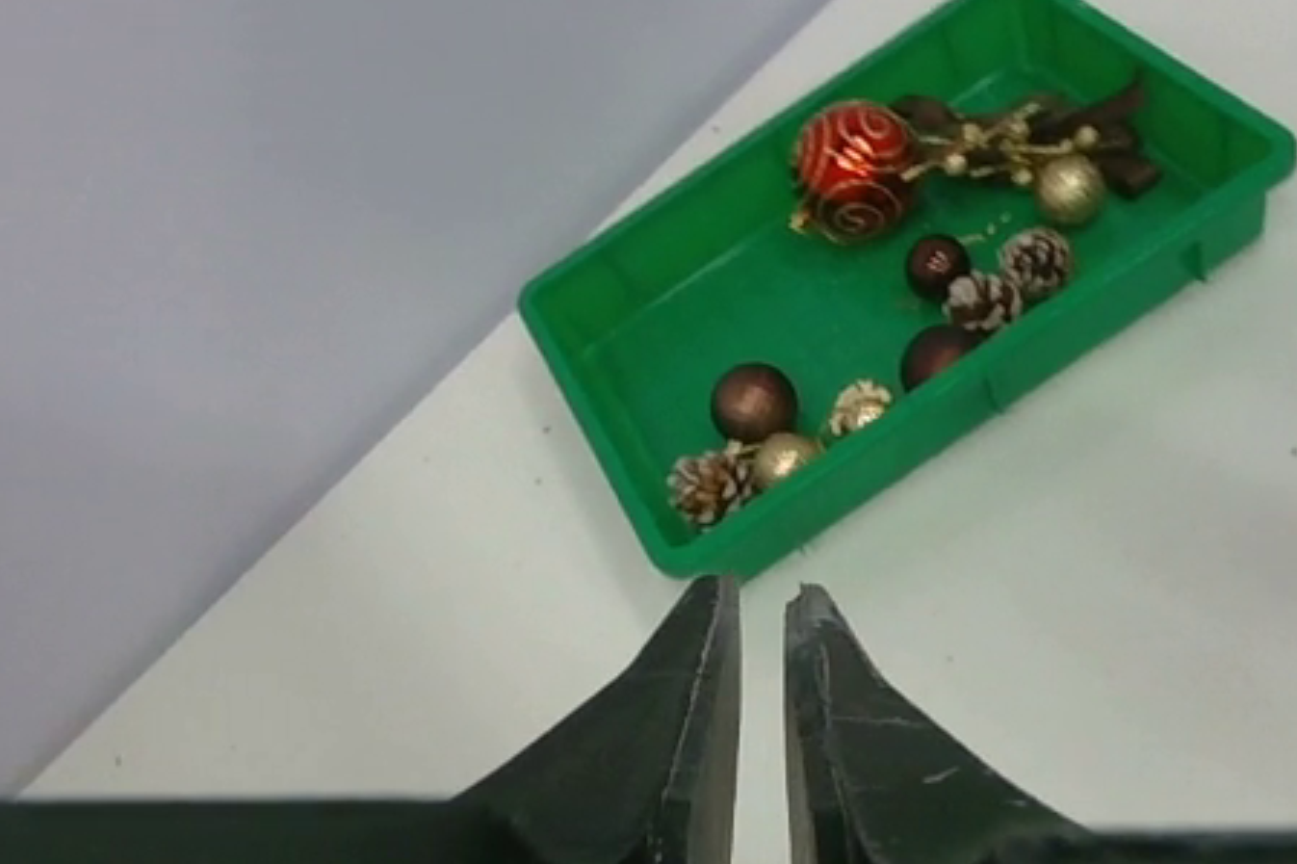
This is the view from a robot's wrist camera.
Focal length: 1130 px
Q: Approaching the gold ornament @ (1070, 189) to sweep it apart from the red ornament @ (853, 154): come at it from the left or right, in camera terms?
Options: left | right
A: left
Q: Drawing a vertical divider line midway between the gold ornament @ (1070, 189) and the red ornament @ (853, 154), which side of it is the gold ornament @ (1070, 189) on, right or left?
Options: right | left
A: right
